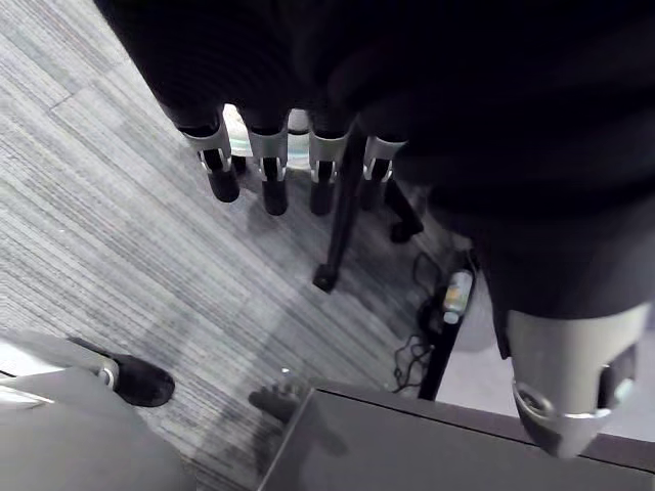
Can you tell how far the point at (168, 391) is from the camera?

I'd say 503 mm.

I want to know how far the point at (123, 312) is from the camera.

Roughly 506 mm from the viewpoint.

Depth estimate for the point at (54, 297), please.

Roughly 468 mm.

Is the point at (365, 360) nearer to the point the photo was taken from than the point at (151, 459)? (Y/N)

N.

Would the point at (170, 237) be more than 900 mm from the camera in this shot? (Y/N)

N.

